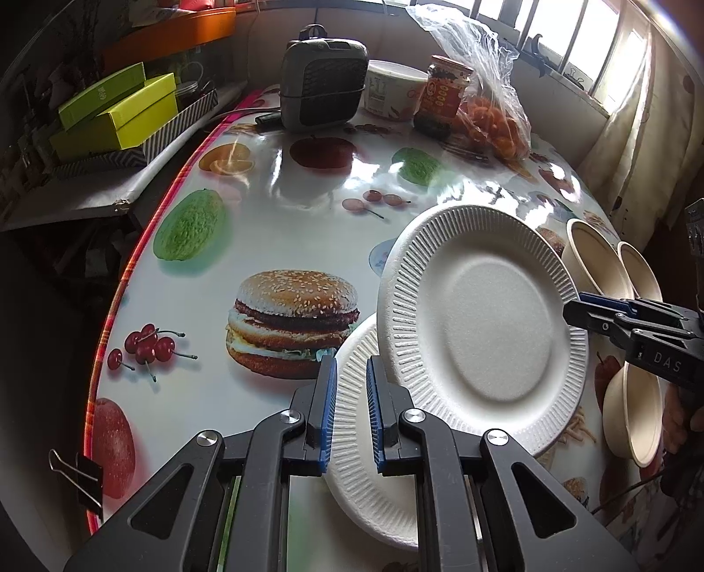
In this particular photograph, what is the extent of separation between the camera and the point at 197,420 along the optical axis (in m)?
0.14

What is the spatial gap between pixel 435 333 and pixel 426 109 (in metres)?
0.36

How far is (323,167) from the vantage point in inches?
10.76

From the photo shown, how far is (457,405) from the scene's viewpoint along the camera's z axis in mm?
129

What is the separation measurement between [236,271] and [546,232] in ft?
1.18

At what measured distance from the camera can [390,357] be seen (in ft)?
0.40

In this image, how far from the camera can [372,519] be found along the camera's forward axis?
0.346ft

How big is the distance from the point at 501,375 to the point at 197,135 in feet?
1.78

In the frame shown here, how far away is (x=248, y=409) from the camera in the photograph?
15.0 cm

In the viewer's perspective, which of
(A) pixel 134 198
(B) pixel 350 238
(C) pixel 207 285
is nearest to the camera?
(C) pixel 207 285

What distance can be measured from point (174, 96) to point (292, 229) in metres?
0.38

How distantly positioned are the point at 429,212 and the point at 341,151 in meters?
0.20

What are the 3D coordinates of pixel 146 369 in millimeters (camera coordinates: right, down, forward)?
(-146, 53, 148)

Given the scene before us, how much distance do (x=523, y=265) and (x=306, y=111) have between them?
0.29 meters

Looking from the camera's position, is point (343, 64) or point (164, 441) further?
point (343, 64)

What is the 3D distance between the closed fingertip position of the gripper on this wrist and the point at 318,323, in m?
0.06

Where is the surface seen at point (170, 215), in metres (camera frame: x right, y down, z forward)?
(-0.179, -0.079, 0.217)

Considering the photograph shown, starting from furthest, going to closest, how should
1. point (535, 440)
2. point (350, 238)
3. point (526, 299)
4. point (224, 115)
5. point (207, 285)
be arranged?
point (224, 115) > point (350, 238) > point (207, 285) > point (526, 299) > point (535, 440)

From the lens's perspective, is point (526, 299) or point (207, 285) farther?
point (207, 285)

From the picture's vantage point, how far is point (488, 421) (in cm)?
12.8

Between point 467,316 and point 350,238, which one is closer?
point 467,316

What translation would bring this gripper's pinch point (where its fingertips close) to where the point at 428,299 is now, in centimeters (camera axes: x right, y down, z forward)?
(4.4, -3.2, 1.7)

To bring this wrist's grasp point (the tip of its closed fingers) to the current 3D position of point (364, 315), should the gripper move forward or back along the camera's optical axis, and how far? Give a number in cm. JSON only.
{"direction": "forward", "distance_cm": 6.1}

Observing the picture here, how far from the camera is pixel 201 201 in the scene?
0.23m

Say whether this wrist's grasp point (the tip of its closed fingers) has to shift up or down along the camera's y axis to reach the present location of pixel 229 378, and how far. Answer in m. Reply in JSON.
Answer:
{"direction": "down", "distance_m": 0.019}

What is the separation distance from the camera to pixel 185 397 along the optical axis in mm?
145

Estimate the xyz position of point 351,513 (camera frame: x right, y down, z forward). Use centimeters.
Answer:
(0.1, 11.5, 10.8)
